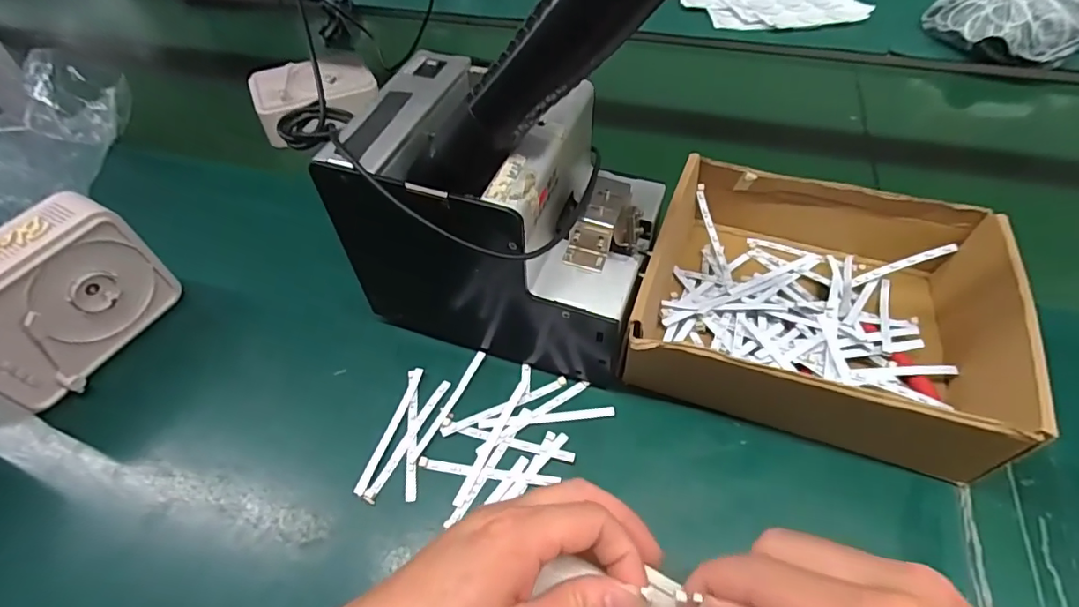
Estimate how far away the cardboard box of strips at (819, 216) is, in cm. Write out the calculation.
Endpoints: (633, 304), (1058, 434)
Actual span ~ 30.1 cm
Span in pixels = sqrt((1058 - 633)**2 + (434 - 304)**2) = 444 px
Focal length ~ 530 px
Distance from the camera = focal length * actual span / span in pixels = 530 * 30.1 / 444 = 35.9 cm
